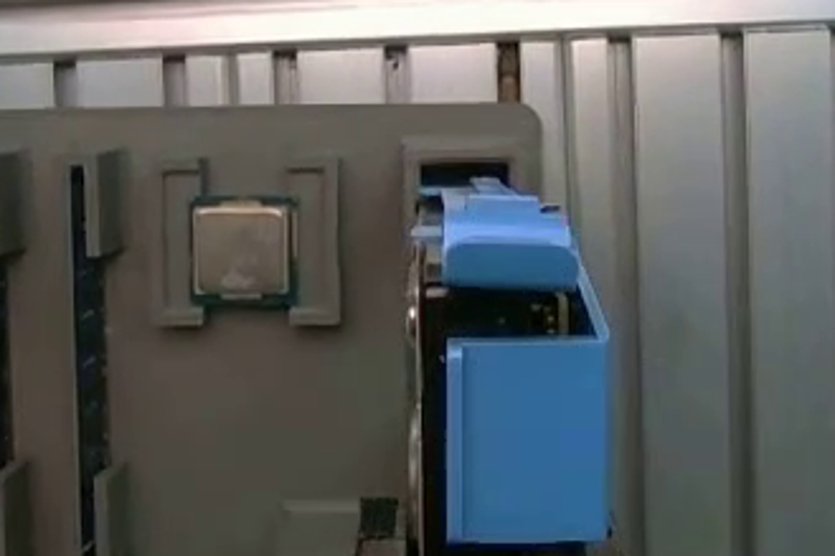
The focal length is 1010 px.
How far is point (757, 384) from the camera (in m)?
0.363
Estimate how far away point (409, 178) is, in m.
0.338
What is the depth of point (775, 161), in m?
0.360
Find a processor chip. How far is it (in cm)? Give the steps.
Position in the image: (239, 234)
Edge pixels: (242, 199), (242, 303)
Span in pixels = 303 - 199 = 104 px
Real span ~ 3.6 cm
Depth = focal length * real span / span in pixels = 1010 * 3.6 / 104 = 35.0 cm
